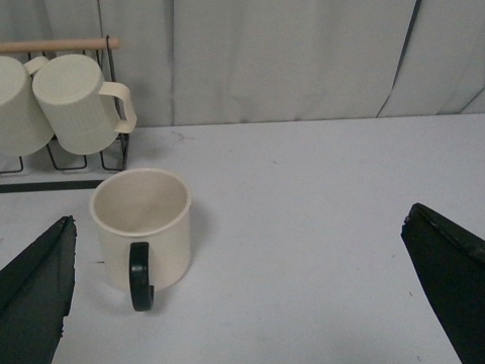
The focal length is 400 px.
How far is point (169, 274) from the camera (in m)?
0.380
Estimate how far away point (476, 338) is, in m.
0.076
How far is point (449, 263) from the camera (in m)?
0.080
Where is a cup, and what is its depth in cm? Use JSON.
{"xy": [140, 206], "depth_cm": 44.1}
